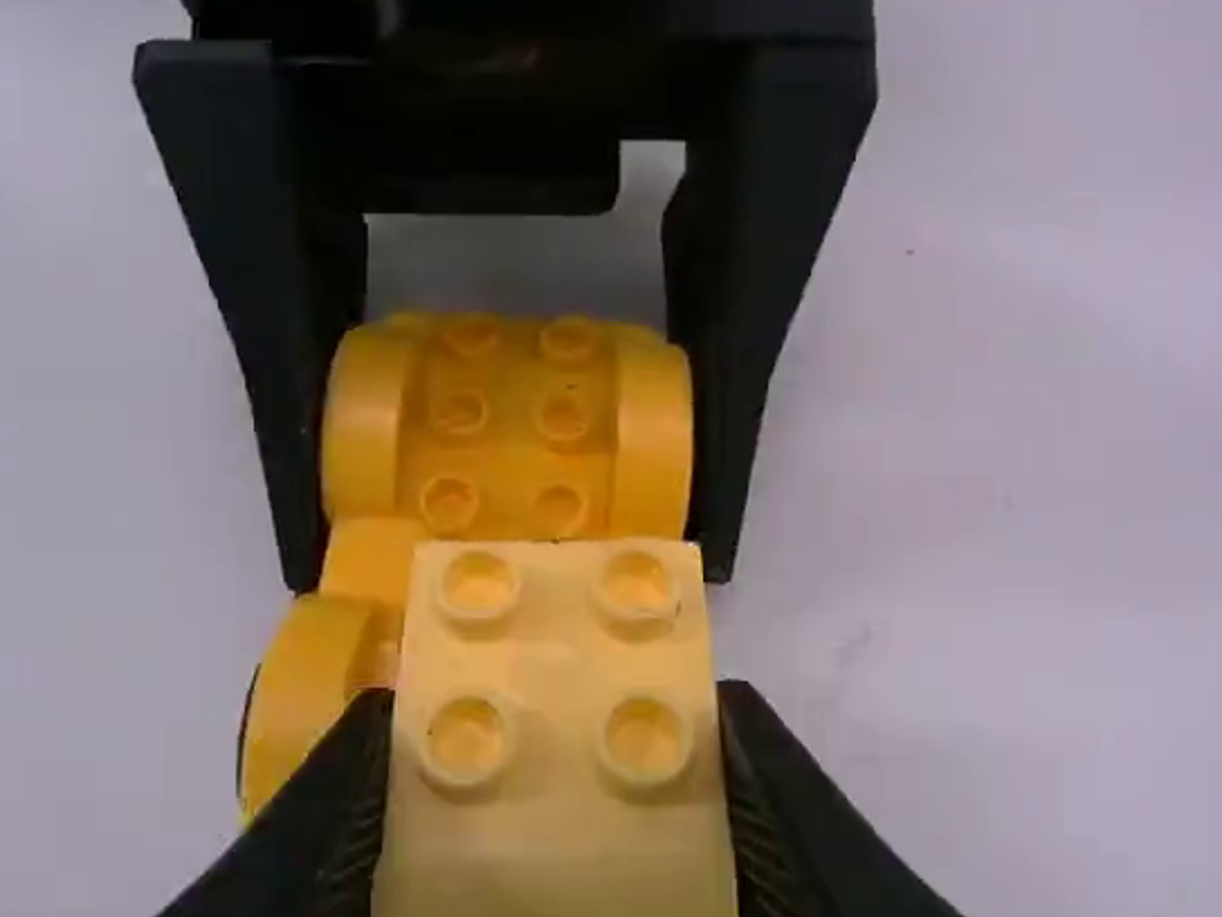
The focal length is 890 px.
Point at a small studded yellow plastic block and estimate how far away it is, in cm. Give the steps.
Position in the image: (555, 778)
Edges: (394, 740), (717, 740)
Size in pixels = 717 - 394 = 323 px
Real size: about 3.1 cm
Distance from the camera = focal length * real size / size in pixels = 890 * 3.1 / 323 = 8.5 cm
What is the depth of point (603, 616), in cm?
9.2
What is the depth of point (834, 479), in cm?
16.7
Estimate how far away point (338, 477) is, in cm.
12.8
